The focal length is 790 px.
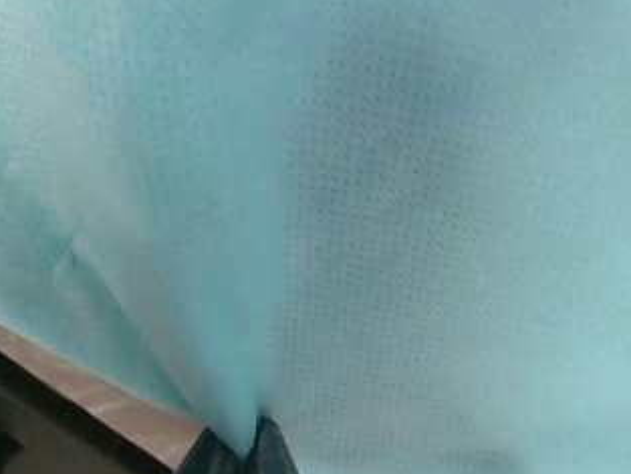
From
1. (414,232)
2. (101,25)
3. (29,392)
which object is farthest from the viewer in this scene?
(29,392)

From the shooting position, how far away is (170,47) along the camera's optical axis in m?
0.10

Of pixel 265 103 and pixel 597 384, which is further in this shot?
pixel 597 384

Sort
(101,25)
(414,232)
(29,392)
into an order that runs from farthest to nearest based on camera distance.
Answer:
(29,392) → (414,232) → (101,25)

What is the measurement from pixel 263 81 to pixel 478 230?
3.9 cm

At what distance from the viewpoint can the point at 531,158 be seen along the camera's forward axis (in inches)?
4.55

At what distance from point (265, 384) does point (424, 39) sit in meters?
0.06

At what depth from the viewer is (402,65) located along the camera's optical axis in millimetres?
107

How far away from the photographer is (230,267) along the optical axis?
4.82 inches

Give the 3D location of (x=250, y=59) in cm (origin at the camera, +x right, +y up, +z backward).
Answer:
(-0.8, 2.3, -10.6)

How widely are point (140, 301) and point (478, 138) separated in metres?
0.06

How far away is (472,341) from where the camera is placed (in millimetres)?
131

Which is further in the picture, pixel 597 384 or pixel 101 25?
pixel 597 384

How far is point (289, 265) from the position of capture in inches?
4.85

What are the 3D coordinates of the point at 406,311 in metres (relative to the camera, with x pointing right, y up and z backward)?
(0.014, -0.012, -0.127)

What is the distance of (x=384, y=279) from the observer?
12.4 centimetres

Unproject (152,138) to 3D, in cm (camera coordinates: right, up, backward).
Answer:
(-2.2, 1.3, -10.9)

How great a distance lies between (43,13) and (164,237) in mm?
35

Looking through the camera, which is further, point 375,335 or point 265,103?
point 375,335

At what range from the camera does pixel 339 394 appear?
0.14m

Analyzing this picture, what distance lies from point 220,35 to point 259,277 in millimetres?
38

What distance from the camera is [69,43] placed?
0.335ft

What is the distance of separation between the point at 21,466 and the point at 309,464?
0.194ft
